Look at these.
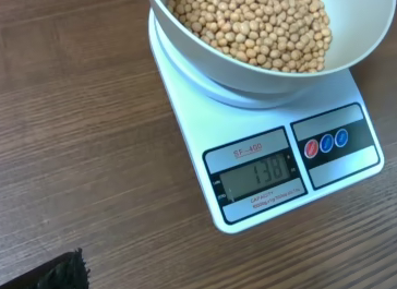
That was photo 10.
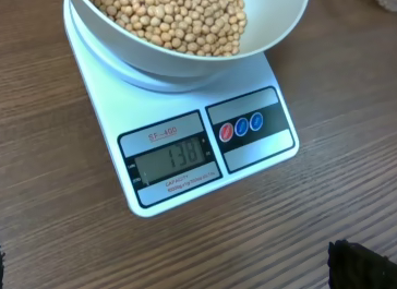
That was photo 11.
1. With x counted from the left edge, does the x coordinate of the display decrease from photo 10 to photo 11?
yes
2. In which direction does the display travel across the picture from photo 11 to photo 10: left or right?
right
